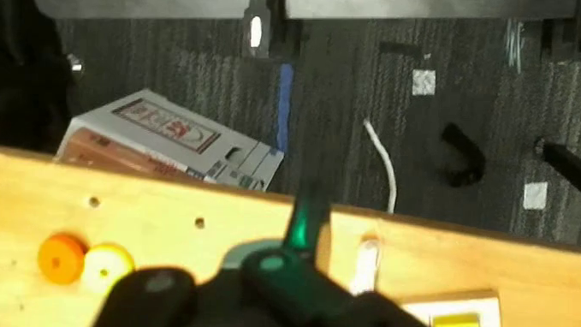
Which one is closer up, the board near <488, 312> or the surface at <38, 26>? board near <488, 312>
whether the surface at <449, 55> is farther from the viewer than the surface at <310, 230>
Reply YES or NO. YES
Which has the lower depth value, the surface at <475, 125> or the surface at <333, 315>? surface at <333, 315>
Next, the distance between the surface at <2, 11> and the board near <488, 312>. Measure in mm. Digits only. 1221
